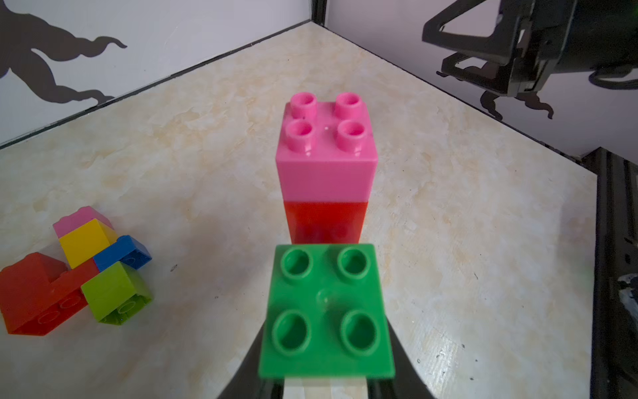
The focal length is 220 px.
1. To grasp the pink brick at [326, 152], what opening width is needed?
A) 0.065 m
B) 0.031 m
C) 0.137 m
B) 0.031 m
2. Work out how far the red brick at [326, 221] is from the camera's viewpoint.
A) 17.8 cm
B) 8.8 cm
B) 8.8 cm
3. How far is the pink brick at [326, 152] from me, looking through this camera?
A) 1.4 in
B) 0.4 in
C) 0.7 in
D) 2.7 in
D) 2.7 in
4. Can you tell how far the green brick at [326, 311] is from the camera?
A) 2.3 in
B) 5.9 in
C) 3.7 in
A) 2.3 in
